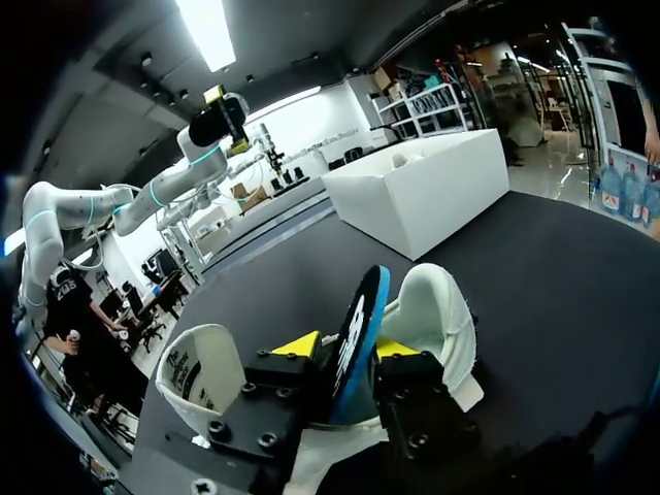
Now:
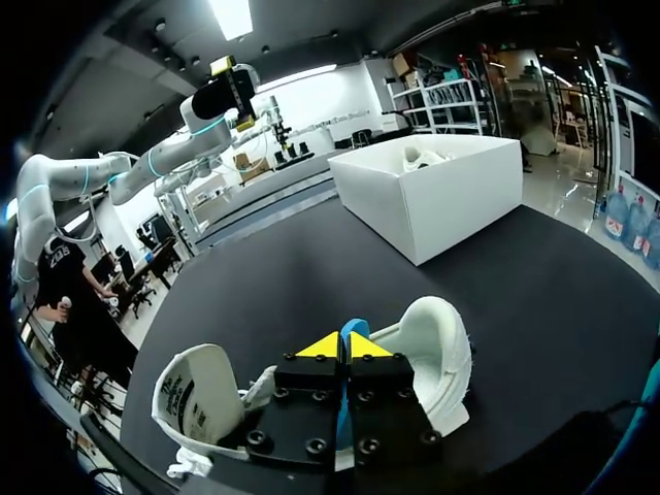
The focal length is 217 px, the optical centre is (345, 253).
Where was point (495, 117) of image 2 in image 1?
[480, 116]
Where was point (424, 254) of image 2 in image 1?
[419, 248]
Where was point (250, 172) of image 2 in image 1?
[248, 202]
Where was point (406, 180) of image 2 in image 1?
[391, 178]
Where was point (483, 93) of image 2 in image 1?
[464, 94]
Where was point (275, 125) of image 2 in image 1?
[268, 152]
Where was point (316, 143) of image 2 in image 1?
[310, 167]
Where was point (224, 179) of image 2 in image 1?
[224, 211]
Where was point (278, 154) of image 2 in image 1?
[275, 181]
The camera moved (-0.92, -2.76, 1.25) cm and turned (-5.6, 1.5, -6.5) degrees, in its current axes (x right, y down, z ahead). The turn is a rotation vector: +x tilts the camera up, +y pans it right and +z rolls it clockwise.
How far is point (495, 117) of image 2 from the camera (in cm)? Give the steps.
In image 1: (480, 116)
Lens distortion: too large to triangulate
Depth by eye ≈ 197.6 cm
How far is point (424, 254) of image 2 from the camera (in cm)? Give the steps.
In image 1: (419, 248)
Lens distortion: small
Corrected for the turn = (419, 248) rotated by (5.6, -1.5, 6.5) degrees = (414, 235)
Parallax in y = 235 − 254 = -19 px
Pixels from centre = 235 − 253 = -18 px
Depth = (focal length × move down − pixels from centre × move ahead) ÷ parallax = (217 × (-2.76) − (-18) × 1.25) ÷ (-19) = (-598.92 − (-22.5)) ÷ (-19) = -576.42 ÷ (-19) = 30.3 cm
